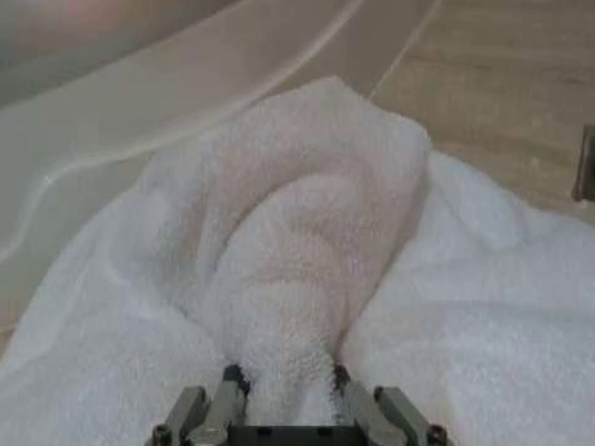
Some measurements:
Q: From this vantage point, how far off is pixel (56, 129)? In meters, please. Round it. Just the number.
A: 0.31
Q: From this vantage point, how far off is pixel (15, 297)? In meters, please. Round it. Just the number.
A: 0.33
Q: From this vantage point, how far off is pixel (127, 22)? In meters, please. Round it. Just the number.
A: 0.32
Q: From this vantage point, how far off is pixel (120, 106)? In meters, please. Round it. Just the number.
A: 0.33
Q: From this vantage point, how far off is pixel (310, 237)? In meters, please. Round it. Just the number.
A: 0.20
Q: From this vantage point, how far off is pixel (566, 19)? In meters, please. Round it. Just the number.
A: 0.58
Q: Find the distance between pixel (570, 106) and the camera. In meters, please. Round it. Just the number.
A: 0.46
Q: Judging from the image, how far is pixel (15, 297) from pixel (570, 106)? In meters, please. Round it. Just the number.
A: 0.56
